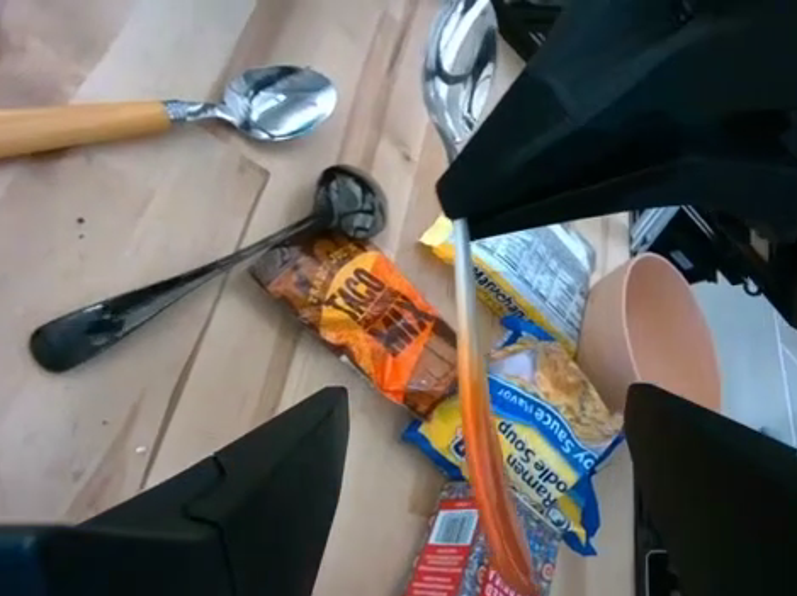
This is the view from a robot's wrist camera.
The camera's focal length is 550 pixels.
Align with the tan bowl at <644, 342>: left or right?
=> Right.
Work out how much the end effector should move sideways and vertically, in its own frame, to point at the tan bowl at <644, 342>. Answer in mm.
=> 162 mm right / 128 mm down.
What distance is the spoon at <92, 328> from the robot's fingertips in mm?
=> 175 mm.
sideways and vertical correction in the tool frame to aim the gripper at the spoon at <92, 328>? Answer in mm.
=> 144 mm left / 22 mm down.
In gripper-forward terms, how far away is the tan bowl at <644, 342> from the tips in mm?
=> 331 mm.
